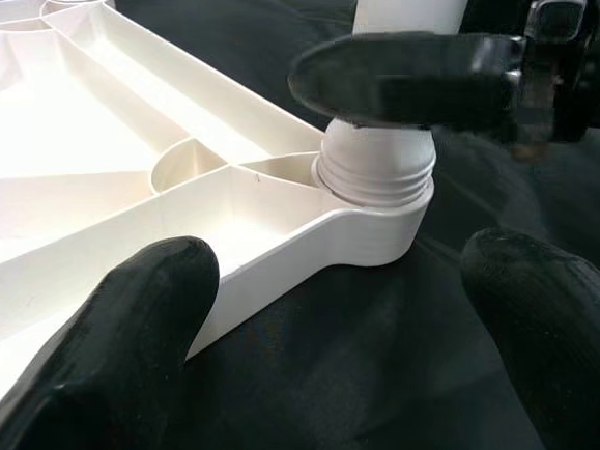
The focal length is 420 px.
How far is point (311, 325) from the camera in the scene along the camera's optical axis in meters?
0.15

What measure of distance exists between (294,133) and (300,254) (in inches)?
2.69

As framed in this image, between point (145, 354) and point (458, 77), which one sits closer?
point (145, 354)

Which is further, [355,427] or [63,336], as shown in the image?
[355,427]

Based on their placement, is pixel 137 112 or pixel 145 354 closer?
pixel 145 354

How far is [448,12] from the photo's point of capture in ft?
0.36

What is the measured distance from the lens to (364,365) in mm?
138

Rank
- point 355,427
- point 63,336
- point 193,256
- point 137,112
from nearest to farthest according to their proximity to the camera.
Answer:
point 63,336
point 193,256
point 355,427
point 137,112

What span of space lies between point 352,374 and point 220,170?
3.43 inches

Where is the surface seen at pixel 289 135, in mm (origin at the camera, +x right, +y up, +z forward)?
(-5, 42, 195)

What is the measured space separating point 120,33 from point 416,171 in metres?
0.25

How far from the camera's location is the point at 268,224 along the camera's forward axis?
0.17 metres

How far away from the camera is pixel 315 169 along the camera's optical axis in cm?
16.4

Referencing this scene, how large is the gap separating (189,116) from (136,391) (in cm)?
20.6

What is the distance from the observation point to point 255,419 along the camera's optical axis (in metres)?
0.12

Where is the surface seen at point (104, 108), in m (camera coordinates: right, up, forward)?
(-0.115, 0.068, 0.247)

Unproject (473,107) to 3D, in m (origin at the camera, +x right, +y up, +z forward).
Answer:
(0.039, 0.026, 0.093)

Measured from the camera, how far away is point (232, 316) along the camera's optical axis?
14.1 cm

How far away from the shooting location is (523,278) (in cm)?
7.4

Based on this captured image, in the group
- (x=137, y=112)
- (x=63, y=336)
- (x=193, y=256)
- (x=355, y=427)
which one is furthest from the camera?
(x=137, y=112)

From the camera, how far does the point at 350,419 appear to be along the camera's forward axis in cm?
12.5

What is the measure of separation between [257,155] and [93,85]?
0.393ft
